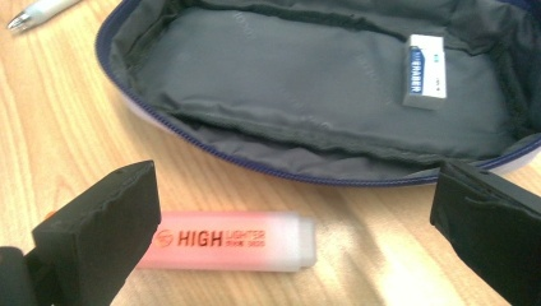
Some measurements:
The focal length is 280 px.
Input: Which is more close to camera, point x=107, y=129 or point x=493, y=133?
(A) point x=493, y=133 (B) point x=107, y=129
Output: A
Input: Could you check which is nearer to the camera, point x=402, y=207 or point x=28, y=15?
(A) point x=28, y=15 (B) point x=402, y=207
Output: B
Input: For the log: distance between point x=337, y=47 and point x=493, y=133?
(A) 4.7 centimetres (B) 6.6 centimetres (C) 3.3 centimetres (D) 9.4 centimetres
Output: D
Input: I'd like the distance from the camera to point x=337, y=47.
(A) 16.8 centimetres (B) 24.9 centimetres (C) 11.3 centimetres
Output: A
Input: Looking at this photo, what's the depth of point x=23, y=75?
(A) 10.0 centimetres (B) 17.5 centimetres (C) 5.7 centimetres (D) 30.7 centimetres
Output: B
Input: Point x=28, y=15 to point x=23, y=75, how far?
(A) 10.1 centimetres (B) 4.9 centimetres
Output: B
